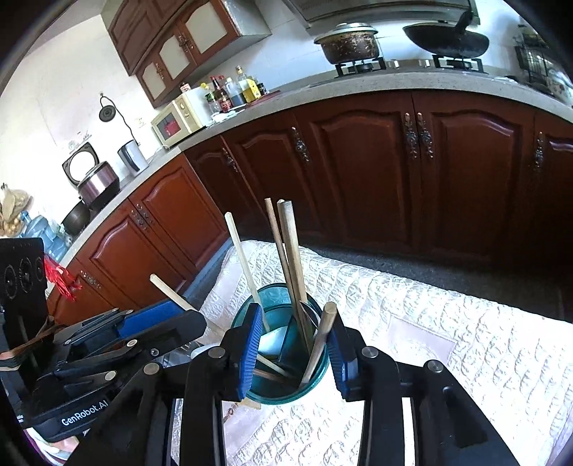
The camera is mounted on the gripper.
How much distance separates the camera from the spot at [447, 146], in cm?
46.0 cm
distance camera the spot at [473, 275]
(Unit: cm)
70.9 cm
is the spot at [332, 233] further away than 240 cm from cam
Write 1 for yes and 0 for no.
0
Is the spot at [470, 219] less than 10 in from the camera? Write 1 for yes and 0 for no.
0
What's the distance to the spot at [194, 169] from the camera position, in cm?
116.3 cm
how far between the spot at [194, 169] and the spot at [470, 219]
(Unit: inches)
54.8 in
